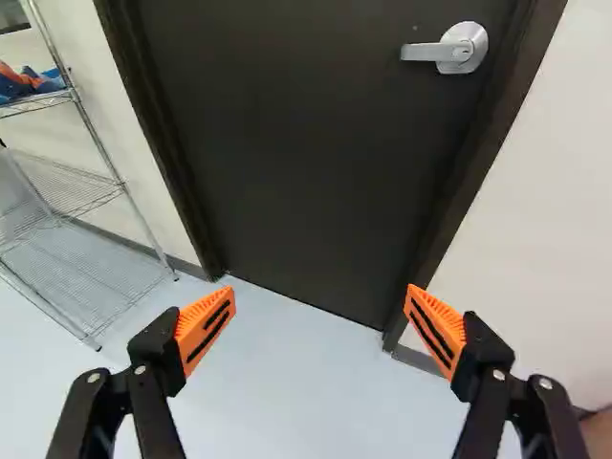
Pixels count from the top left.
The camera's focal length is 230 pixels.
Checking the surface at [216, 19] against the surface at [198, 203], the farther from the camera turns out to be the surface at [198, 203].
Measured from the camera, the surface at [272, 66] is 54.0 centimeters away.
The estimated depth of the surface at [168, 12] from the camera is 55.8 centimeters.
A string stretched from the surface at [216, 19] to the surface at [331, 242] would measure 66.4 centimeters.
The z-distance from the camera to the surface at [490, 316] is 61.7 centimeters.
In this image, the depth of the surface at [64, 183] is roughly 92.7 centimeters.
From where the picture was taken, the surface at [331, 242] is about 79.9 centimeters away.
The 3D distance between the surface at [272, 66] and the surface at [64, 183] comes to 103.7 centimeters.
